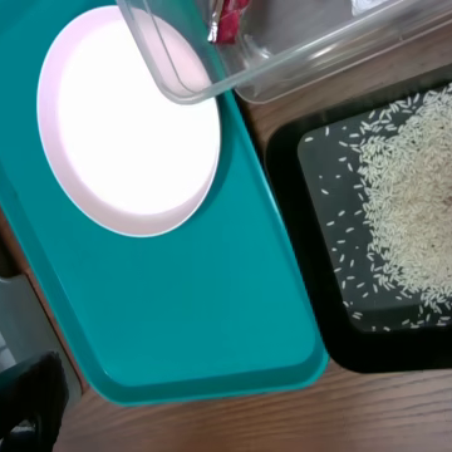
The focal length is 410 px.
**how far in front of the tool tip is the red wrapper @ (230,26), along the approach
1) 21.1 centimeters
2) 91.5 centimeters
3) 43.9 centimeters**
1)

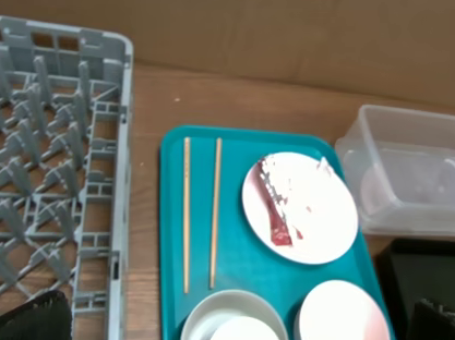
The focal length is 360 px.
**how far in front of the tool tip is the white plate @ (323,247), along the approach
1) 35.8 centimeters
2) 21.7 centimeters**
1)

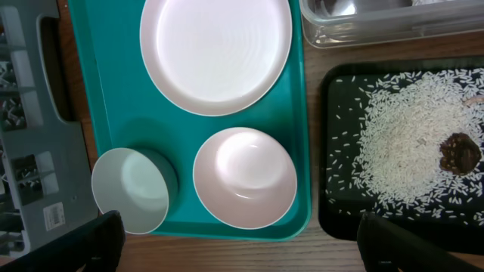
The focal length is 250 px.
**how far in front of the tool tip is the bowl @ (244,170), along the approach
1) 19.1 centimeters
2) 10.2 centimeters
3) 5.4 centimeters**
1)

